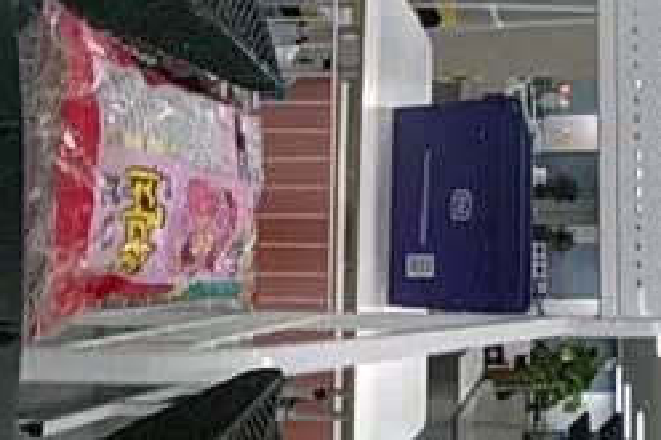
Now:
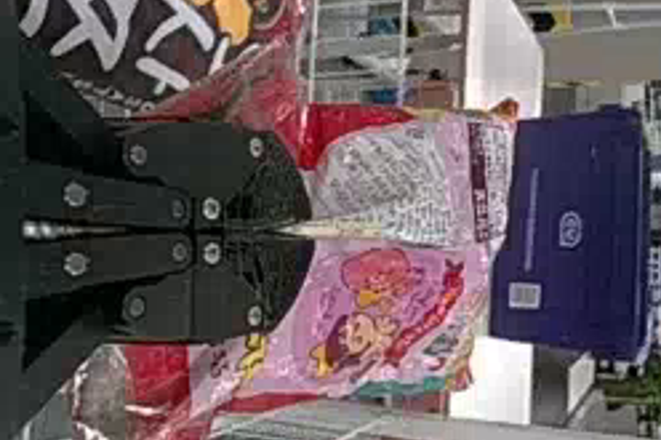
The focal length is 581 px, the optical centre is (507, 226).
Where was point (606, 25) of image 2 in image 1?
[490, 23]
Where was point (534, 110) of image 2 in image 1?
[425, 100]
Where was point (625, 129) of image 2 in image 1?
[508, 115]
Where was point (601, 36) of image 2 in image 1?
[485, 34]
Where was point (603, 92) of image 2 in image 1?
[487, 86]
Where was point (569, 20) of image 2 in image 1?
[454, 17]
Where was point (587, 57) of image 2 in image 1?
[474, 55]
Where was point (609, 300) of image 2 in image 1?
[497, 266]
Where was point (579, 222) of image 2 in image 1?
[469, 198]
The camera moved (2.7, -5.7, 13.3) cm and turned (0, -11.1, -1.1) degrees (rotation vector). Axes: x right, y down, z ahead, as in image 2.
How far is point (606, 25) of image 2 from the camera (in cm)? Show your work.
Same point in image 1: (490, 23)
Lens distortion: small
With the camera's turn undone = (490, 23) rotated by (0, 11.1, 1.1) degrees = (607, 21)
Shift in y = 21 − 25 = -4 px, too small to triangulate
Depth by eye ≈ 213.3 cm
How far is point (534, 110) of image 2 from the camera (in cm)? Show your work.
Same point in image 1: (425, 100)
Lens distortion: small
With the camera's turn undone = (425, 100) rotated by (0, 11.1, 1.1) degrees = (541, 101)
Shift in y = 101 − 110 = -9 px, too small to triangulate
Depth by eye ≈ 162.4 cm
